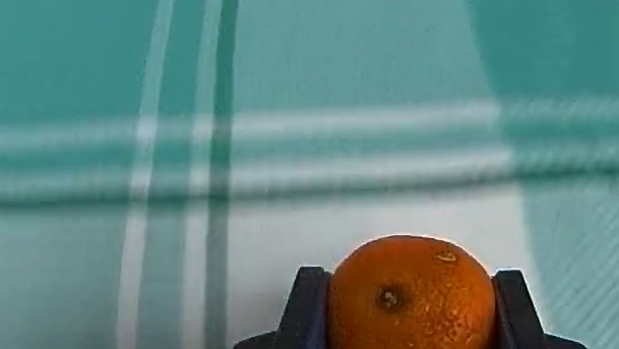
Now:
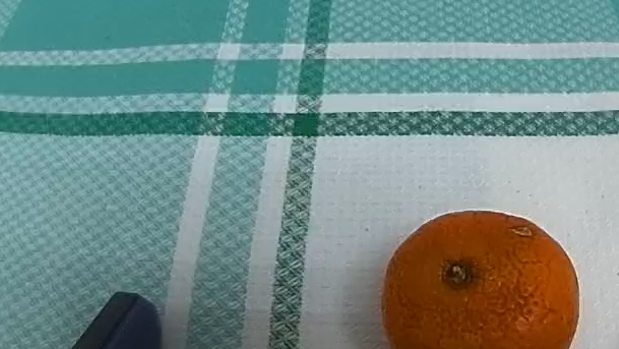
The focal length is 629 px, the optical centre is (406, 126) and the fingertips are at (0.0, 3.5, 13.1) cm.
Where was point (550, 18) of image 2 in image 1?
[429, 81]
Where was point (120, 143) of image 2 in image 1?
[60, 220]
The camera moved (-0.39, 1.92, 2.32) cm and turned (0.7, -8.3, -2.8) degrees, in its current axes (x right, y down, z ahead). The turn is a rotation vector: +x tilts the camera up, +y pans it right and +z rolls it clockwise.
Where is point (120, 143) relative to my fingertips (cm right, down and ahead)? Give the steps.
In image 1: (60, 220)
Lens distortion: too large to triangulate
Depth: about 13.9 cm
Right of the camera: about -6.8 cm
Down from the camera: about 0.4 cm
Offset = (right, down, depth) - fingertips = (-6.8, 0.4, 13.9) - (0.0, 3.5, 13.1) = (-6.8, -3.1, 0.8) cm
Would the fingertips close on that exact spot? no
